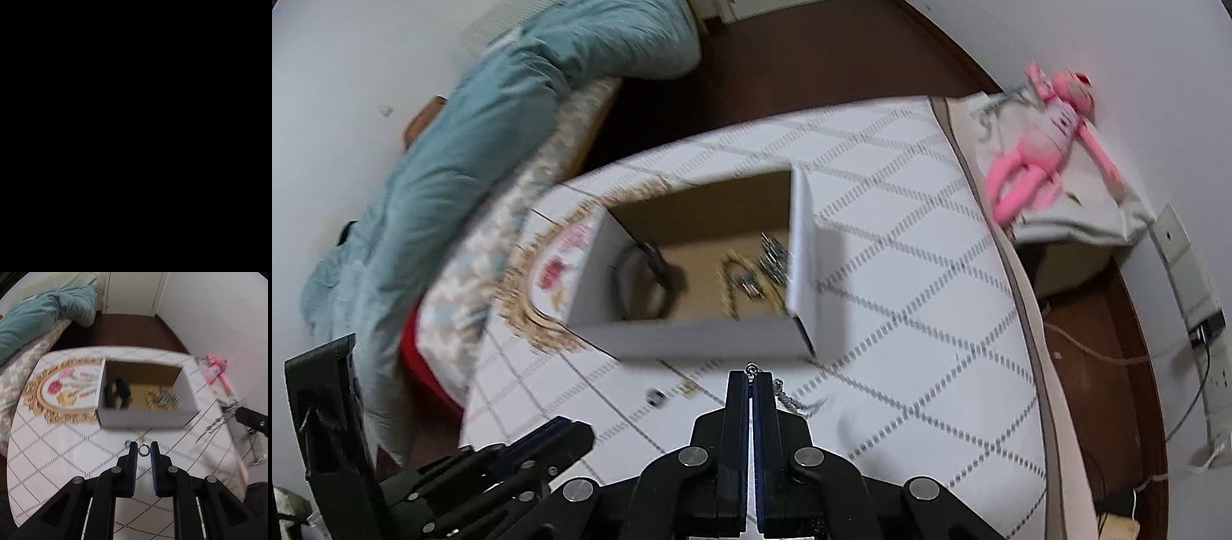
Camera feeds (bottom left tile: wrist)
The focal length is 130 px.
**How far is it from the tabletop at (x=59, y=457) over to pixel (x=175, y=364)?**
Approximately 40.3 cm

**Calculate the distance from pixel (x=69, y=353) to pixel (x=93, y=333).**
Approximately 115.2 cm

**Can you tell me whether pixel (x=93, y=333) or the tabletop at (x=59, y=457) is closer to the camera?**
The tabletop at (x=59, y=457)

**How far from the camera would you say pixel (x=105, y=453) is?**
Approximately 21.1 cm

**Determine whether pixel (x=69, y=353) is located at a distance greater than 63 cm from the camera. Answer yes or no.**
No

